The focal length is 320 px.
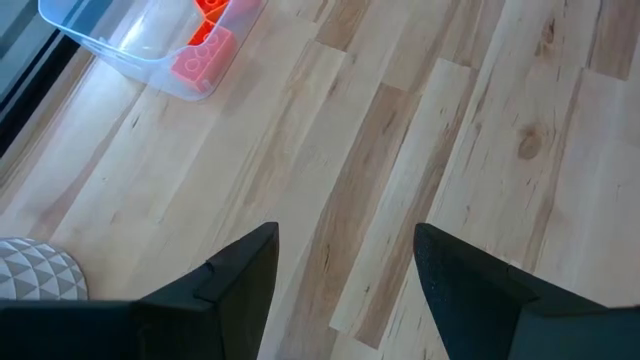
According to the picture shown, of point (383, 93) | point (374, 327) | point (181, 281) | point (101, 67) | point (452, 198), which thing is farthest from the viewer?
point (101, 67)

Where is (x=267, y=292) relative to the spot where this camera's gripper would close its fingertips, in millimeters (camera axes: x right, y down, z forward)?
(-25, 12, -19)

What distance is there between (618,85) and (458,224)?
21.0 cm

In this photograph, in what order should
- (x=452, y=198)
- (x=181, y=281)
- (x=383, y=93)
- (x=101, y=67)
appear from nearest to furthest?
(x=181, y=281) → (x=452, y=198) → (x=383, y=93) → (x=101, y=67)

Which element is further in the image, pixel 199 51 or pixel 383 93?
pixel 383 93

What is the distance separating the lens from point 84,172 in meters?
0.307

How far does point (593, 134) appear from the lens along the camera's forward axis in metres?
0.295

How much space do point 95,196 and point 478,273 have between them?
0.337 metres

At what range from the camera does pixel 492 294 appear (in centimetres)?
6.6

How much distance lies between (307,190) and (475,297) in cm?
22.7

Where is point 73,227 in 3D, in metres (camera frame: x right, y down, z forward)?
(-0.228, 0.041, 0.294)

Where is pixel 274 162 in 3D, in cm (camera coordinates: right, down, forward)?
(-4.4, -1.9, 30.1)

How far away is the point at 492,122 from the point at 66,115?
0.419m

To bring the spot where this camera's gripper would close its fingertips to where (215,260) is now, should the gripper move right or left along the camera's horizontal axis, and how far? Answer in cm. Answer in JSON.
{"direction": "left", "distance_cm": 3.5}

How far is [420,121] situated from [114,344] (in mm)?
303

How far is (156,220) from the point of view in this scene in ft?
0.958

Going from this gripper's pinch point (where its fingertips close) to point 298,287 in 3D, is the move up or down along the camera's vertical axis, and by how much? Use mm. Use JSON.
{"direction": "down", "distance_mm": 69}

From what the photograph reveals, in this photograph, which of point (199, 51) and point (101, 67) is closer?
point (199, 51)

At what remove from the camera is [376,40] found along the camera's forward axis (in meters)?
0.330

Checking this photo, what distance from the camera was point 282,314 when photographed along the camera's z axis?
268mm

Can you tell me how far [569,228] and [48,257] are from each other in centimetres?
43.2

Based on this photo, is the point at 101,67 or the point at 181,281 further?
the point at 101,67

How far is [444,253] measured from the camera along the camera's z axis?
0.085 metres

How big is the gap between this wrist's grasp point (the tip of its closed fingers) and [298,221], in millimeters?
180

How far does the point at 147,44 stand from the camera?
33.9cm

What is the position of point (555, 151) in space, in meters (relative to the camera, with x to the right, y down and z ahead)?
(0.213, -0.029, 0.292)

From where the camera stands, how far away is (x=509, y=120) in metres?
0.302
